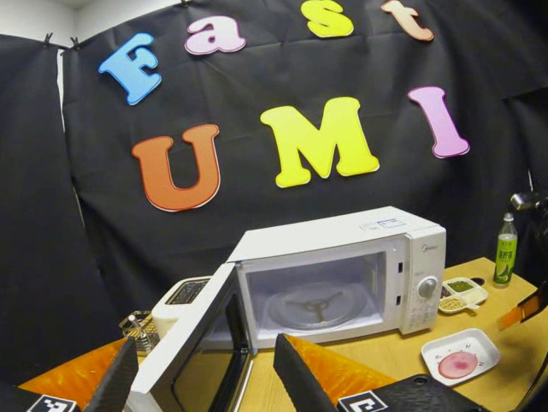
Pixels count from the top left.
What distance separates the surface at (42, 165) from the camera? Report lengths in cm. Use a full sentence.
The camera's distance to the surface at (42, 165) comes out to 66.5 cm.
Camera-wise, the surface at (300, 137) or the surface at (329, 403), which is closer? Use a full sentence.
Measured from the camera, the closer of the surface at (300, 137) and the surface at (329, 403) is the surface at (329, 403).
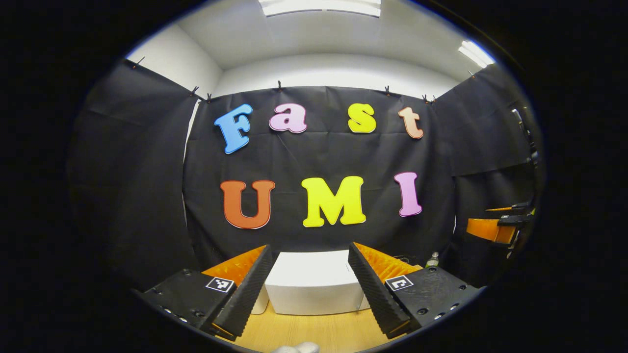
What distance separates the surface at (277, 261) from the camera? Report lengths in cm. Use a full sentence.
The camera's distance to the surface at (277, 261) comes out to 50.8 cm.
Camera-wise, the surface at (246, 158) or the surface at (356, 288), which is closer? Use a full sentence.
Measured from the camera, the closer of the surface at (246, 158) and the surface at (356, 288) is the surface at (356, 288).
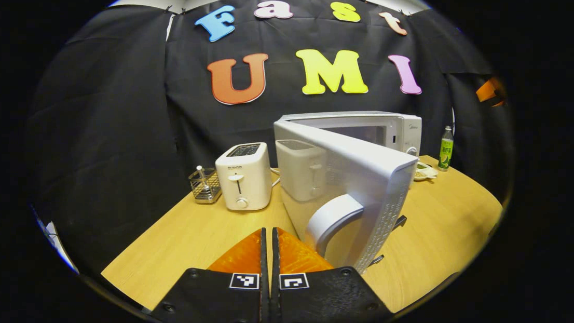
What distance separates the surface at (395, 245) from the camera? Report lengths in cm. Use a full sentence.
The camera's distance to the surface at (395, 245) comes out to 23.9 cm.
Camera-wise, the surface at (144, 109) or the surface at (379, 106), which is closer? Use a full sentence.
Measured from the camera, the closer of the surface at (144, 109) and the surface at (379, 106) is the surface at (144, 109).
